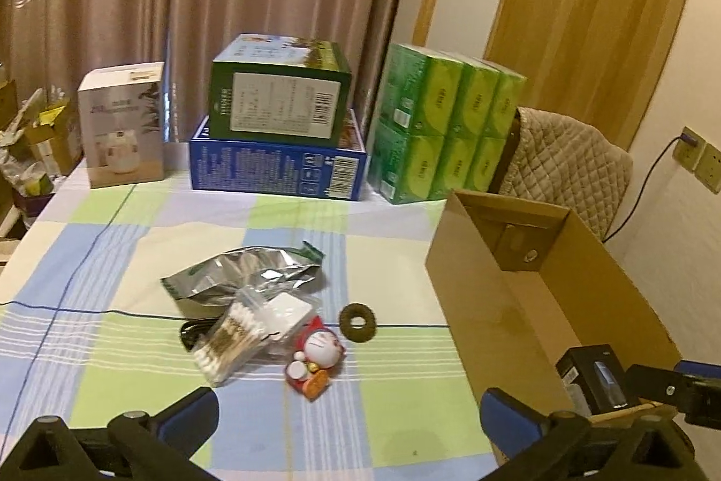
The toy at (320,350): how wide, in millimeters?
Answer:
roughly 43 mm
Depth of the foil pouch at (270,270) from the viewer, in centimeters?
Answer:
roughly 46.3 cm
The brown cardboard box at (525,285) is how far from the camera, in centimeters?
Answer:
roughly 57.8 cm
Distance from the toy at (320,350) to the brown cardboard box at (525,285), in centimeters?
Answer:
roughly 36.6 cm
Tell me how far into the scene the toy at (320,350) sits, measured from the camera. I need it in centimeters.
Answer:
roughly 38.1 cm
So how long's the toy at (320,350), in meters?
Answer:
roughly 0.066 m
